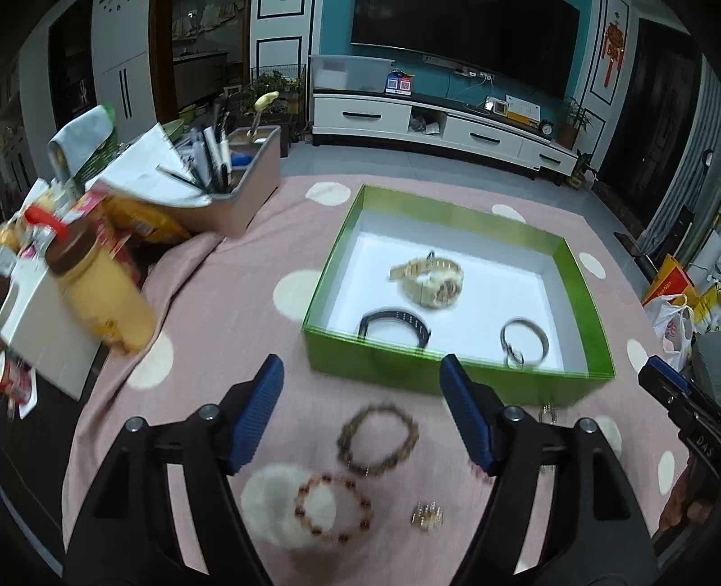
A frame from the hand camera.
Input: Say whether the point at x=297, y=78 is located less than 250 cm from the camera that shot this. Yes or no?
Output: yes
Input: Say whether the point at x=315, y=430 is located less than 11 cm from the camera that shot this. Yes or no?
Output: no
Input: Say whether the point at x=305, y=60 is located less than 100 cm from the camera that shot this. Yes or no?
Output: no
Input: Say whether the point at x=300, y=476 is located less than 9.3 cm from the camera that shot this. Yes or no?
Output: no
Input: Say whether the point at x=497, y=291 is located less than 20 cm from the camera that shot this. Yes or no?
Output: no
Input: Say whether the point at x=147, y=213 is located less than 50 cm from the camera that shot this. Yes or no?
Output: yes
